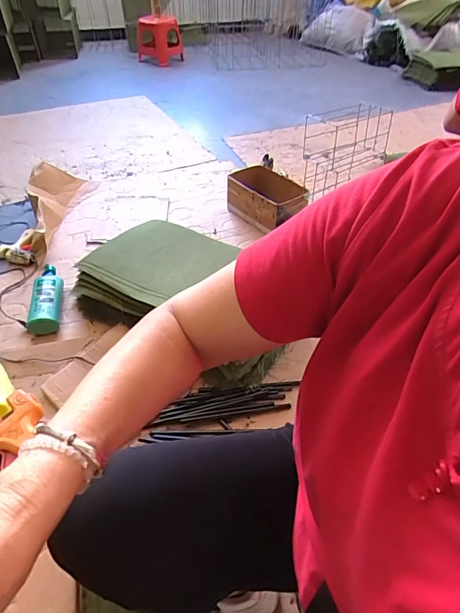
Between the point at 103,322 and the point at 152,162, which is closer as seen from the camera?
the point at 103,322

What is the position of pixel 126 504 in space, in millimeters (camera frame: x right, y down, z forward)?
(-106, 203, 409)

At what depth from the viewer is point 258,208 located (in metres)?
1.435

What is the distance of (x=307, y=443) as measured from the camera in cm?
35.2

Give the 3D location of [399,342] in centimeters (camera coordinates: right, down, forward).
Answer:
(10.6, 2.2, 25.0)

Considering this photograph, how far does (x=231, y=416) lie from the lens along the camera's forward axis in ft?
3.079

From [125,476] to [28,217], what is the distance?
1398 millimetres

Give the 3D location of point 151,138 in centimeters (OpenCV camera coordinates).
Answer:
(-40.8, -87.4, 207.4)

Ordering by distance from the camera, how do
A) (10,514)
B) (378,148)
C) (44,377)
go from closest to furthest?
(10,514) < (44,377) < (378,148)

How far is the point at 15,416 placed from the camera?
20.83 inches

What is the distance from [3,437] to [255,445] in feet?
1.061

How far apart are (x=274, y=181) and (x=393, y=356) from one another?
134.4 centimetres

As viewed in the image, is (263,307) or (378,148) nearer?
(263,307)

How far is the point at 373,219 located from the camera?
0.255 m

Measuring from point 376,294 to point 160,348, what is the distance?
19.2cm

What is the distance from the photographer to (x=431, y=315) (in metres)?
0.236

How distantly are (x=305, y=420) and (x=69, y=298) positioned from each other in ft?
3.400

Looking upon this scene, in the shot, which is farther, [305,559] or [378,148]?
[378,148]

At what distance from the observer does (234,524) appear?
0.441 meters

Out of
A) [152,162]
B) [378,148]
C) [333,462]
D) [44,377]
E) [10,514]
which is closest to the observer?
[10,514]

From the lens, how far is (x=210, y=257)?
1167 millimetres

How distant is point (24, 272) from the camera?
1.302 metres

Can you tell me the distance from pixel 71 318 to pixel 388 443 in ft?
3.522
